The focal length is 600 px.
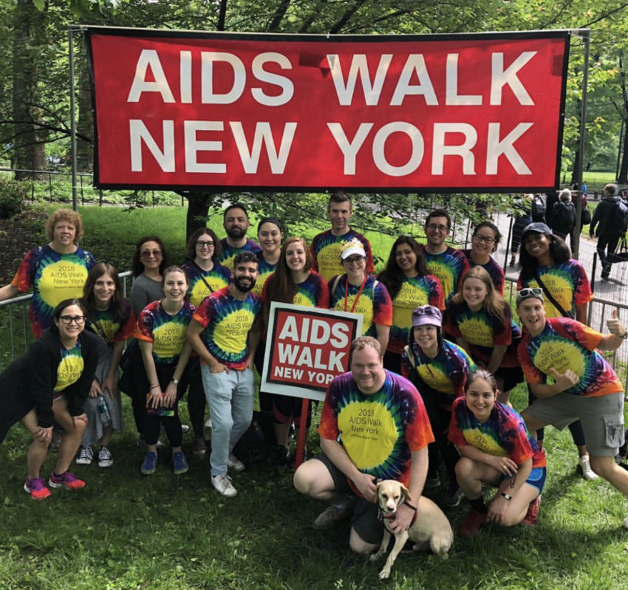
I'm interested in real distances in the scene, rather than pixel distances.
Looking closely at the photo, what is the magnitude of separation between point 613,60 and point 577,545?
14.5 meters

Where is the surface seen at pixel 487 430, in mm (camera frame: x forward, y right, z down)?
(4180, 1203, 939)

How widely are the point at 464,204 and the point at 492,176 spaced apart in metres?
2.85

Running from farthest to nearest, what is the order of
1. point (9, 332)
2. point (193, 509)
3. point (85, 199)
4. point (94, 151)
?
point (85, 199)
point (9, 332)
point (94, 151)
point (193, 509)

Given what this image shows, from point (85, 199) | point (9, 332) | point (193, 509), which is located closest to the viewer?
point (193, 509)

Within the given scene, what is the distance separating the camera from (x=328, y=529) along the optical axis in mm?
4414

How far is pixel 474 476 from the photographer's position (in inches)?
168

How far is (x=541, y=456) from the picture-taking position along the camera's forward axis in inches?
170

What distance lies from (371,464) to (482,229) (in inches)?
95.1

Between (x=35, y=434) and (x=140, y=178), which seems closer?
(x=35, y=434)

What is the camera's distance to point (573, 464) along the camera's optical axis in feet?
17.8

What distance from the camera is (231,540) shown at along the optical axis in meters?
4.27

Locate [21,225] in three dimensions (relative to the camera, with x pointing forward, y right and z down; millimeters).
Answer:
(13648, -6641, -1574)

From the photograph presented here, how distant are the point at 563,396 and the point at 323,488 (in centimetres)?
198

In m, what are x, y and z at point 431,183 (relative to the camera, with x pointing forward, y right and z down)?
(5.65, 1.10, -1.05)

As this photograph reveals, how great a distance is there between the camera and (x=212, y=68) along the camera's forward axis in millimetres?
5500

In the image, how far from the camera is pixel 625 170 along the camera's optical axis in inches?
1389

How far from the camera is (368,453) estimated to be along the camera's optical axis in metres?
4.04

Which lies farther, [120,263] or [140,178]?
[120,263]

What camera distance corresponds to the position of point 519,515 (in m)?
4.24

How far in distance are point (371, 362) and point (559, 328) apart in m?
1.58

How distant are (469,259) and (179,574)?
141 inches

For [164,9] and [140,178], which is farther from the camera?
[164,9]
